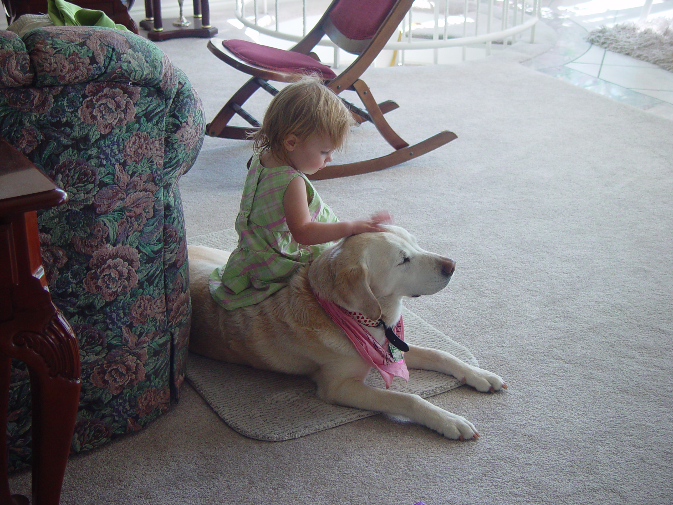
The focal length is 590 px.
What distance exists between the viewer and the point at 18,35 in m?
1.06

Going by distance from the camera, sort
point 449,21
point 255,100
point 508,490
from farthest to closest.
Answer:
point 449,21 → point 255,100 → point 508,490

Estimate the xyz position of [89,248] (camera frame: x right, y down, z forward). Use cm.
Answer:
(-49, -1, 115)

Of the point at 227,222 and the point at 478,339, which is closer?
the point at 478,339

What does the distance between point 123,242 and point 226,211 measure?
4.18ft

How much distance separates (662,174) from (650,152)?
0.27 meters

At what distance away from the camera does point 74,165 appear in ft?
3.61

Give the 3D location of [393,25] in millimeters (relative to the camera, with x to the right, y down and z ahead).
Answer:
(262, -1037, 2684)

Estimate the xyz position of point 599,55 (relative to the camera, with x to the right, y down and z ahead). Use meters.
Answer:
(2.05, -1.53, 4.58)

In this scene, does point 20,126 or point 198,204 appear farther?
point 198,204

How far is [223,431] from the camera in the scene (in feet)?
4.64

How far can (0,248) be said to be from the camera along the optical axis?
32.4 inches

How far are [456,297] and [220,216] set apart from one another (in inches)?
41.0

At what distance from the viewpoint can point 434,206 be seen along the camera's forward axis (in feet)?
8.27

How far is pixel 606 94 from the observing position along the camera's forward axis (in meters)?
3.81

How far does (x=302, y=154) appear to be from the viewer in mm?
1560

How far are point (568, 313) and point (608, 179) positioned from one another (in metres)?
1.17

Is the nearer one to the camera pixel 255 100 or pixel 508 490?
pixel 508 490

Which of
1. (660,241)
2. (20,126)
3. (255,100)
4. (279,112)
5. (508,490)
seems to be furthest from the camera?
(255,100)

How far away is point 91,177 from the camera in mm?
1118

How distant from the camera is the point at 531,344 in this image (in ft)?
5.61

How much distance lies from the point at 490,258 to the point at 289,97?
101cm

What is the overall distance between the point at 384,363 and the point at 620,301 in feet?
3.01
